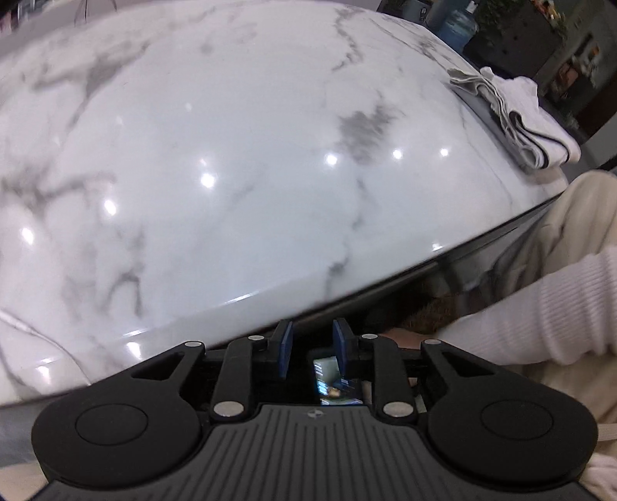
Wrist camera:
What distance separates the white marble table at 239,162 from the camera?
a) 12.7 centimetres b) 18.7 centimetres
b

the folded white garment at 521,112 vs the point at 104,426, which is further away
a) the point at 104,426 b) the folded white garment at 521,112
b

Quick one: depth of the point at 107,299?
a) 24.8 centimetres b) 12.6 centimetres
b

